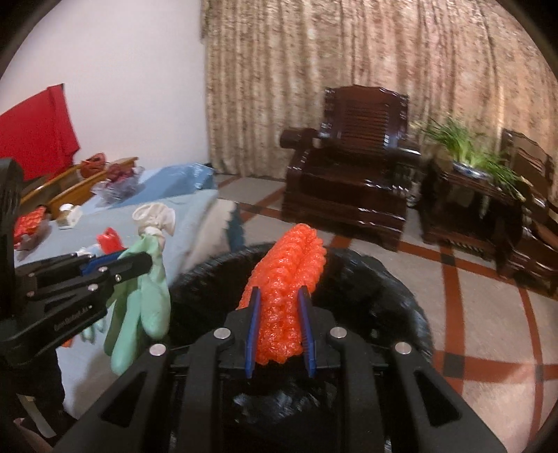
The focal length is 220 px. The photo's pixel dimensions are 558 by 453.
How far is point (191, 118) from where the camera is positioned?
6.918 ft

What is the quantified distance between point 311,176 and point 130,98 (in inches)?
73.66

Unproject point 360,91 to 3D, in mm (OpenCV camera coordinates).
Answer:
(655, -1186, 1352)

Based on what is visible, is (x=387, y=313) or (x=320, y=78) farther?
(x=320, y=78)

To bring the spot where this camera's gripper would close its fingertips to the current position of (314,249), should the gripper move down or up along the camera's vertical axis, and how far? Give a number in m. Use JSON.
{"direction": "up", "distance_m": 0.028}

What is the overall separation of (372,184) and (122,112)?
216.4cm

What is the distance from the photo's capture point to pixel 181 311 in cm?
26.0

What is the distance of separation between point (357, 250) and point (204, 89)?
2562 mm

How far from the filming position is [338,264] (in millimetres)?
303

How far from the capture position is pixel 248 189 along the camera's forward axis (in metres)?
2.101

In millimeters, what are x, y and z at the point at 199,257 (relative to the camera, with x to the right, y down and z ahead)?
(-155, 39, 395)

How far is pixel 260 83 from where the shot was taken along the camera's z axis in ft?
5.978

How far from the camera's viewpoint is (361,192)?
43.78 inches

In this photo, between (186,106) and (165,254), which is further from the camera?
(186,106)

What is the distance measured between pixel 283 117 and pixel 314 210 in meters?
1.237

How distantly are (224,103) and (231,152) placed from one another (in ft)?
2.047

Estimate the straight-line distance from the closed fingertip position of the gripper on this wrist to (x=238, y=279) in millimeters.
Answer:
209

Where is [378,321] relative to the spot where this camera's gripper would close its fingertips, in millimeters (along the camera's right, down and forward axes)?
(128, 73, 114)

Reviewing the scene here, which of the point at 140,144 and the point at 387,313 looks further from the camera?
the point at 140,144

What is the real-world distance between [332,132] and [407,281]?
4.120ft

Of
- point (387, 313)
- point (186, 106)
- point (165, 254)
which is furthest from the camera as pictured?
point (186, 106)

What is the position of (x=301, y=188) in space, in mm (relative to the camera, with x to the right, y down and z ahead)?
(136, -307, 1311)

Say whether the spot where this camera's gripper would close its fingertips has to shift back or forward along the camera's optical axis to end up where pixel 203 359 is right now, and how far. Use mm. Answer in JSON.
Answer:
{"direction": "back", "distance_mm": 67}

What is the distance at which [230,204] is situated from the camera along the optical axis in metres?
0.599

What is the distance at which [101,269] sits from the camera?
10.4cm

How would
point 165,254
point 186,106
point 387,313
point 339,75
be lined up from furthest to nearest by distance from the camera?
point 186,106 > point 339,75 > point 165,254 > point 387,313

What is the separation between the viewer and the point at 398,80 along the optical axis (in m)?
1.213
